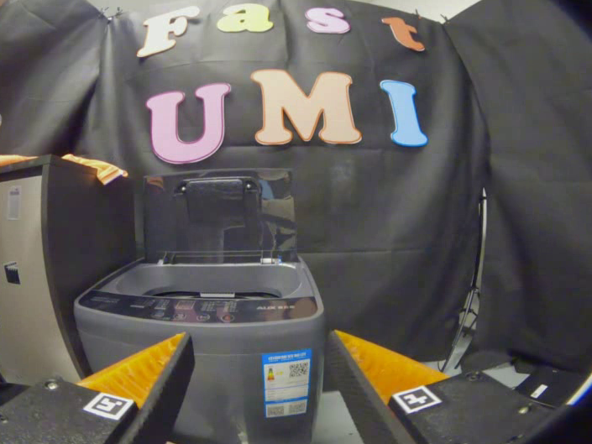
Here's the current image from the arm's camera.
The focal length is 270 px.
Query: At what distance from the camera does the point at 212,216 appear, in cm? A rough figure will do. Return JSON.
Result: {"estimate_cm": 57}
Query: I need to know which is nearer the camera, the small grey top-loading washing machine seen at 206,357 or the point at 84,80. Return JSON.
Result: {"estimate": "small grey top-loading washing machine seen at 206,357"}
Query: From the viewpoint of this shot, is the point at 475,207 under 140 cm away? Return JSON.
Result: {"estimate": true}
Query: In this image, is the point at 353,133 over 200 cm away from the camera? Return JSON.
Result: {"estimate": false}
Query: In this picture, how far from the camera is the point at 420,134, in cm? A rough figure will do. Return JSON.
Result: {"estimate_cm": 83}
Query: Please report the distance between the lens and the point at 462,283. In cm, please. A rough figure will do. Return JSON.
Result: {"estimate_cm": 90}
